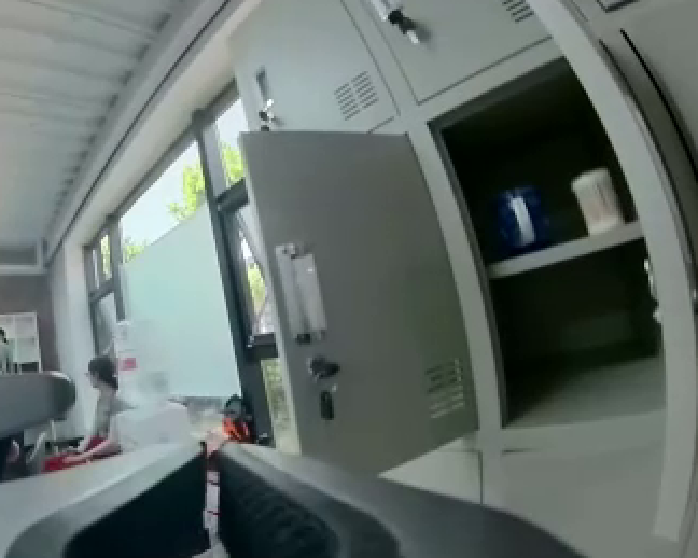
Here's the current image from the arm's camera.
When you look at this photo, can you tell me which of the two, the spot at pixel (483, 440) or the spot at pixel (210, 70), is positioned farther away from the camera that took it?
the spot at pixel (210, 70)
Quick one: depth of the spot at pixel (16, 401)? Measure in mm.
90mm
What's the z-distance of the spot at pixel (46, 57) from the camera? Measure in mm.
1085mm
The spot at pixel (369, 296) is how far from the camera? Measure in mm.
380mm
